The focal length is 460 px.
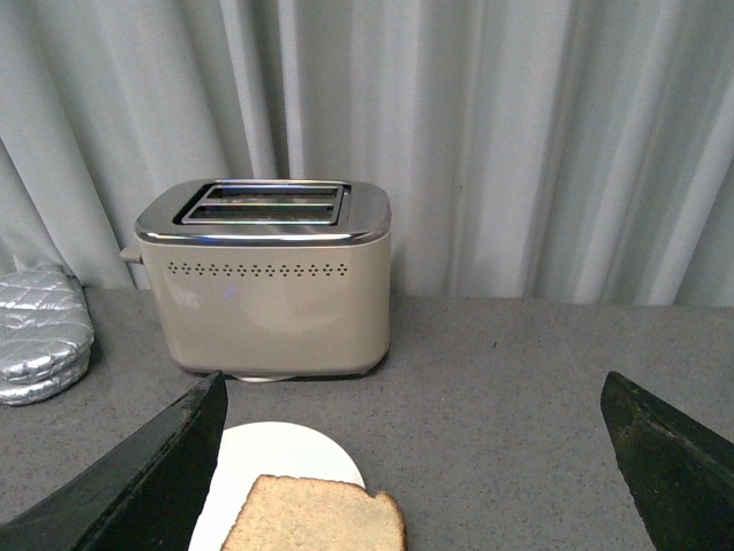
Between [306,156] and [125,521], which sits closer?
[125,521]

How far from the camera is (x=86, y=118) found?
594 millimetres

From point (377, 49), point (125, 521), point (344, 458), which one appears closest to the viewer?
point (125, 521)

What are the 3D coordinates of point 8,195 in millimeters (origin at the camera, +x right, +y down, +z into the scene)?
(-486, -115, 611)

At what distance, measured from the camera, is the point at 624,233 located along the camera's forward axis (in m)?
0.62

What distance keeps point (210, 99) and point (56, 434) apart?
410mm

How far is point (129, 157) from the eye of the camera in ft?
2.00

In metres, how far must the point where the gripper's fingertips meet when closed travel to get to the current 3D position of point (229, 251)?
0.35

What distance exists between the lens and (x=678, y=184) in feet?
1.89

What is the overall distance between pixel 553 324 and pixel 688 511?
56.2 centimetres

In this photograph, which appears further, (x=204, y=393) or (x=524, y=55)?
(x=524, y=55)

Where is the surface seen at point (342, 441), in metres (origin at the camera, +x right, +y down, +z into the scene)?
(-0.024, 0.154, 0.439)

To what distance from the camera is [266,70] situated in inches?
22.43

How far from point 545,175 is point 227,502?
19.82 inches

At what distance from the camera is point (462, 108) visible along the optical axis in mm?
585

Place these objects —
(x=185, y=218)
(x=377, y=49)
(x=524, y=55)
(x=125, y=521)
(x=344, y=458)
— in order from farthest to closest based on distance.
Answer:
1. (x=377, y=49)
2. (x=524, y=55)
3. (x=185, y=218)
4. (x=344, y=458)
5. (x=125, y=521)

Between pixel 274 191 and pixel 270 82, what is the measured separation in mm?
164

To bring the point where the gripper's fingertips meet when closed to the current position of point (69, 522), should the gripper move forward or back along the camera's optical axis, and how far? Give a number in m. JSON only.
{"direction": "back", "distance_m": 0.041}

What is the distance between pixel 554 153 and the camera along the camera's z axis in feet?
1.87

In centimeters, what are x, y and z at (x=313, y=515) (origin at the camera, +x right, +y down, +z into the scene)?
(-4.2, 18.1, 34.9)

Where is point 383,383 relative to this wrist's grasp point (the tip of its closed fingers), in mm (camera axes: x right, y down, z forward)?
(10, 91, 406)

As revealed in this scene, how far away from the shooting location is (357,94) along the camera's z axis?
584 millimetres

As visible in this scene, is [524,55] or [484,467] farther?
[524,55]

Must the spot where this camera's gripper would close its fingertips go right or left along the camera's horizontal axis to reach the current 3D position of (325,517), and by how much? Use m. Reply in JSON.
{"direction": "left", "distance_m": 0.040}

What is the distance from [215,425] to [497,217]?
1.895 ft

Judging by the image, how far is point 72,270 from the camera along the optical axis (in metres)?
0.67

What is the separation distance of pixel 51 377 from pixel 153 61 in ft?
1.19
